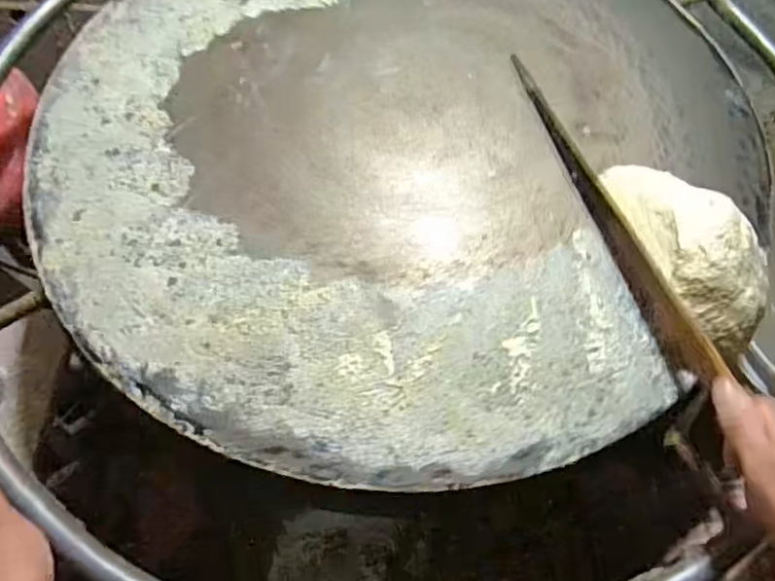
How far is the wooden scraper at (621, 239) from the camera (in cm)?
47.1
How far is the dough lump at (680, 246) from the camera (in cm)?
43.7
